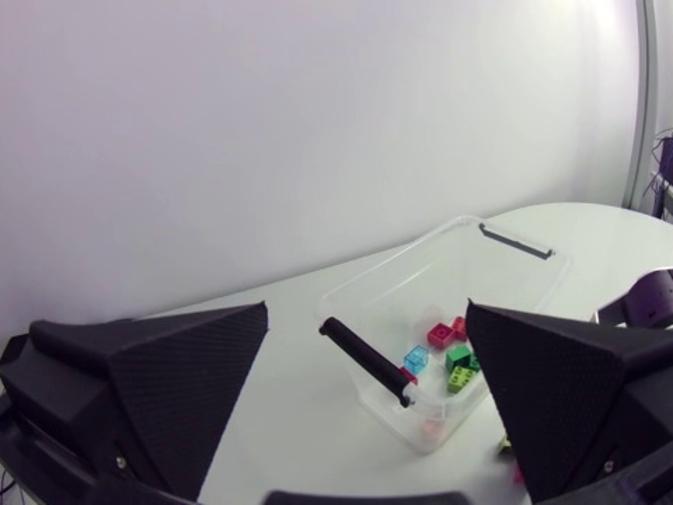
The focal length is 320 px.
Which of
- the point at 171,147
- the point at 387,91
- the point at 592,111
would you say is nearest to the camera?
the point at 171,147

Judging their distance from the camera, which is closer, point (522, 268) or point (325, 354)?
point (522, 268)

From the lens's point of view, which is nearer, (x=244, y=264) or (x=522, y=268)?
(x=522, y=268)

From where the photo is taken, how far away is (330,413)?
39.8 centimetres

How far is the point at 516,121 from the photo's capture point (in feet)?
2.241

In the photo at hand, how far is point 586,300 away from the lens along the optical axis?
0.460 meters

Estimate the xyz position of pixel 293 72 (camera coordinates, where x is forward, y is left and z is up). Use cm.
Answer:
(49.5, 8.2, 31.6)

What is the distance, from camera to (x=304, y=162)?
1.927ft

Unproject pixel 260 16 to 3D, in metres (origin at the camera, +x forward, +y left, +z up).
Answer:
(0.422, 0.142, 0.396)

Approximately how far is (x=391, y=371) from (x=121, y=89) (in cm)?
58.5

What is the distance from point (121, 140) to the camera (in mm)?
451

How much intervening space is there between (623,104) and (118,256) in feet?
5.690

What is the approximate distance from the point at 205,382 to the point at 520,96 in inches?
34.79

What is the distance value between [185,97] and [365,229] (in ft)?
1.508

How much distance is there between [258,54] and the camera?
459 mm

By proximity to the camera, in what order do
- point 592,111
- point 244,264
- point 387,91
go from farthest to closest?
point 592,111, point 244,264, point 387,91

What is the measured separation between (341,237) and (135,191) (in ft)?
1.447

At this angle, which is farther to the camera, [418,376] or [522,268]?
[418,376]

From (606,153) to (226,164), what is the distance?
4.336 ft

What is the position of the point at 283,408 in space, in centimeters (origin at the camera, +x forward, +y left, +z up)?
(41.2, 7.8, -22.3)

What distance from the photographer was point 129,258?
1.839ft

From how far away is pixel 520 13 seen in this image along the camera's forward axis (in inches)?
20.78

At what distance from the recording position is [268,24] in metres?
0.434
